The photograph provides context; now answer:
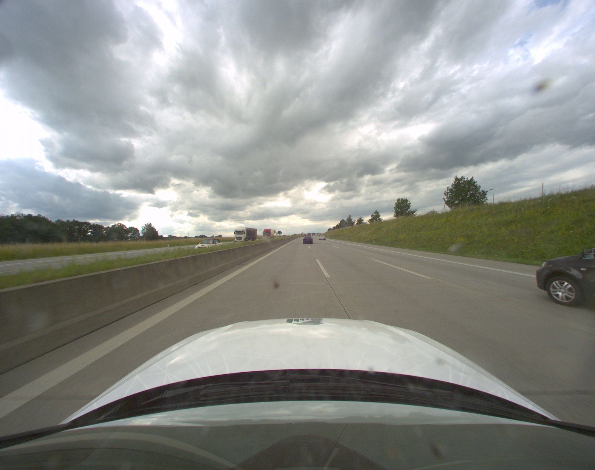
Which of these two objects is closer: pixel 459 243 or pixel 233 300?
pixel 233 300

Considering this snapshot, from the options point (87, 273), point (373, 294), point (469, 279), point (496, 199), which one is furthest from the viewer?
point (496, 199)

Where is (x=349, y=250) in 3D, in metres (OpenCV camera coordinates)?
(4.60, 1.62, 21.62)

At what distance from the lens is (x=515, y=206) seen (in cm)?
2359

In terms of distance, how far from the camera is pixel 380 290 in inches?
236

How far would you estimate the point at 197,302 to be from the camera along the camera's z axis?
523 cm

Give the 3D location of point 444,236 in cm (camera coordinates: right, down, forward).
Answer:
(1636, 28, 2543)

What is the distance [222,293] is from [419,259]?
11603 millimetres

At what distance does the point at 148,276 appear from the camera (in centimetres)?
515

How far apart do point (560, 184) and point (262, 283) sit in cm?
2924

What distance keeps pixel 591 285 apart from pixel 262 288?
709 centimetres

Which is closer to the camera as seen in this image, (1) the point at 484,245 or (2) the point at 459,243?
(1) the point at 484,245

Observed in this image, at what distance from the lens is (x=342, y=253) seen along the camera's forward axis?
1892 cm

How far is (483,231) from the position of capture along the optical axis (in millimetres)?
21609

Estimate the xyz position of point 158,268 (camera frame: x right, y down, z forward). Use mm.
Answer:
(-3571, 863, 5559)

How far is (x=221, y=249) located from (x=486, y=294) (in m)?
9.77

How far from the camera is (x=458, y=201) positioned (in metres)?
38.4

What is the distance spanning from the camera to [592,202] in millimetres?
16323

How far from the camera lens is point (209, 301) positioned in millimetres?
5234

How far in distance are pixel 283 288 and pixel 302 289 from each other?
0.58 m

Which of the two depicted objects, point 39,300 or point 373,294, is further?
point 373,294

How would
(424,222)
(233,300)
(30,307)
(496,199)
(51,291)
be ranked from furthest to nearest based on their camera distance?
(424,222), (496,199), (233,300), (51,291), (30,307)

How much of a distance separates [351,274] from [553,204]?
75.3 feet
